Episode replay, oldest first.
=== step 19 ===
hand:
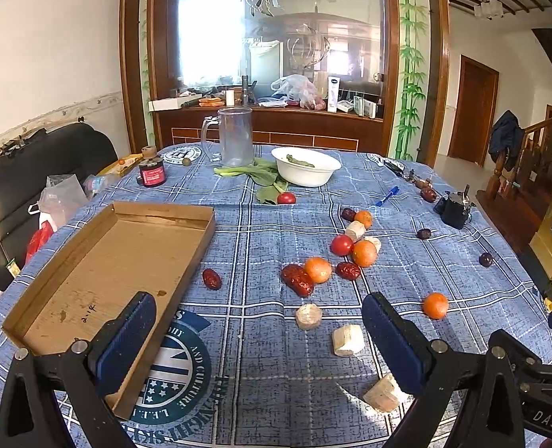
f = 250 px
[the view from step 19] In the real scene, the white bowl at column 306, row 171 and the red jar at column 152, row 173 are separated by 0.33 m, point to point.
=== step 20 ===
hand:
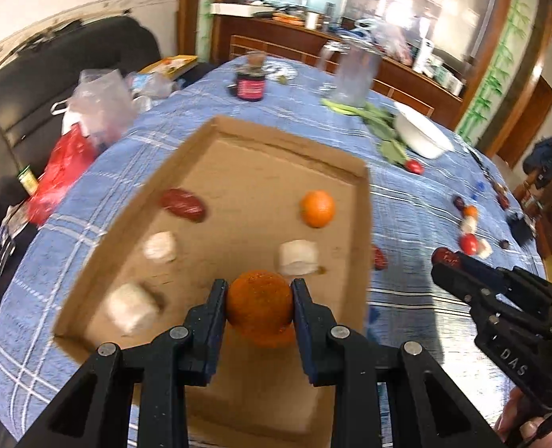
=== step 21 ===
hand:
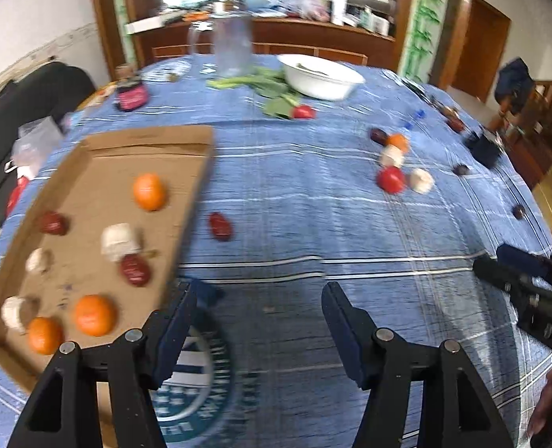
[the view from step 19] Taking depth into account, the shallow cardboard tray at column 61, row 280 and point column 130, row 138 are 1.43 m apart.
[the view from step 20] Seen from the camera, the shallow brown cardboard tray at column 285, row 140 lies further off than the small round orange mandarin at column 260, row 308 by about 0.19 m.
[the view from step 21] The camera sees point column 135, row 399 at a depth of 0.04 m.
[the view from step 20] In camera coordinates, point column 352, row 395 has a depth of 0.05 m.
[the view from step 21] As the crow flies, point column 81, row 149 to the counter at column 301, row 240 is 0.31 m.
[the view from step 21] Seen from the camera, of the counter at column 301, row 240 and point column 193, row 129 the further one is point column 193, row 129.
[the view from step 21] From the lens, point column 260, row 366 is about 0.15 m away.
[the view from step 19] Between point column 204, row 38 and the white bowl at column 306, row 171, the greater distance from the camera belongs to point column 204, row 38.
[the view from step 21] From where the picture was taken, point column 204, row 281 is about 0.18 m away.
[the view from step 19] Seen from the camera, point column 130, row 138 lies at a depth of 1.33 m.
